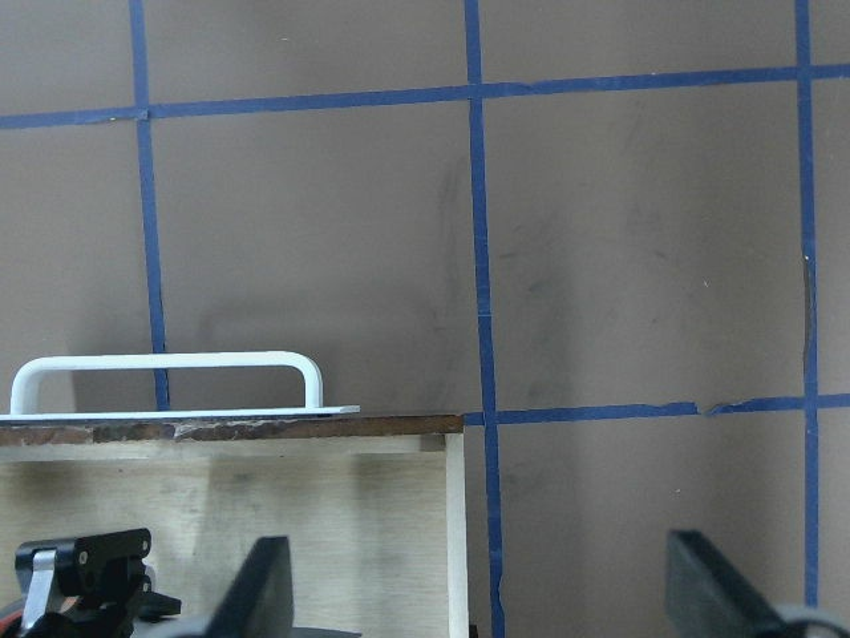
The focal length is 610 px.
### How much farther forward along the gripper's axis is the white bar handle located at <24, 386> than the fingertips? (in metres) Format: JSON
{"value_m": 0.175}

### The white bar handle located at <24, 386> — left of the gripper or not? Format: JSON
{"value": true}

